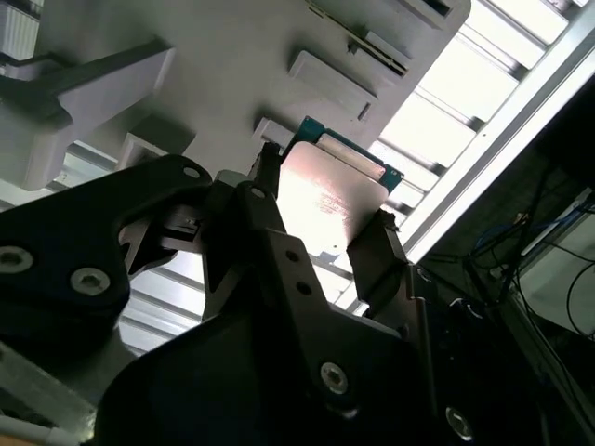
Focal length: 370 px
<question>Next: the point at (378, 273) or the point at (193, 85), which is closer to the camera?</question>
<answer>the point at (378, 273)</answer>
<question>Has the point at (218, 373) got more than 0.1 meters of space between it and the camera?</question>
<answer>nope</answer>
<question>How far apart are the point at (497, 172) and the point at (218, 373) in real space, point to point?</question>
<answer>0.273 meters</answer>
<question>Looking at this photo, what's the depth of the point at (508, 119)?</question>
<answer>0.253 meters</answer>
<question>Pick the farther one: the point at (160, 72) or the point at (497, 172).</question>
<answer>the point at (497, 172)</answer>
